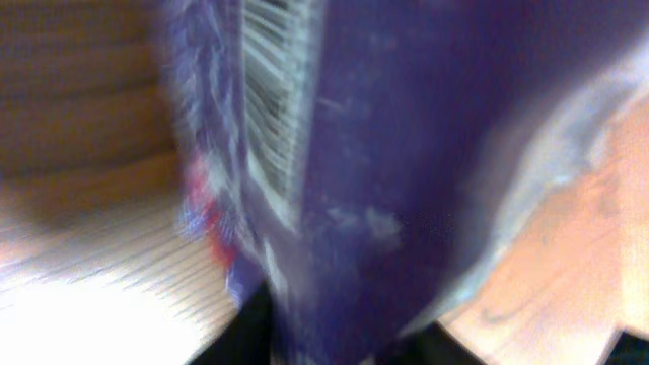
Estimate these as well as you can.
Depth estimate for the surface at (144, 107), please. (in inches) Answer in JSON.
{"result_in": 5}

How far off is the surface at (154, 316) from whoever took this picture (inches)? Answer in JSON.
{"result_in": 5}

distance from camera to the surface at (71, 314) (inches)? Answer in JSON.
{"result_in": 5}

